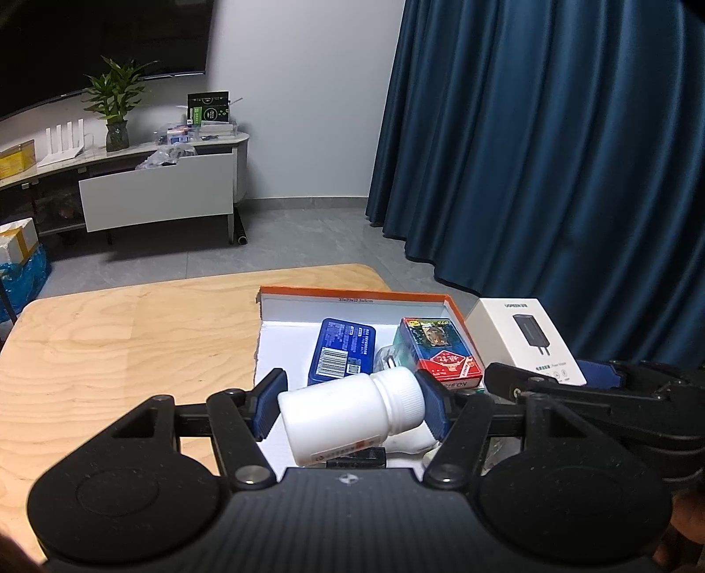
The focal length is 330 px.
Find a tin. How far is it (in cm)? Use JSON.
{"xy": [341, 350], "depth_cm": 29.3}
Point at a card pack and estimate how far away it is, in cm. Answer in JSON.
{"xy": [436, 348], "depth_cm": 29.2}
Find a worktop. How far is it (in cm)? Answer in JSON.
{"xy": [132, 344], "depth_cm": 29.1}
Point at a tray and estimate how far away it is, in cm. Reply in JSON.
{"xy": [352, 295], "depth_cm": 36.2}
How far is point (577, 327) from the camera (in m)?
0.880
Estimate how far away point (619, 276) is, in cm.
70.8
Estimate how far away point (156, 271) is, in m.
1.062
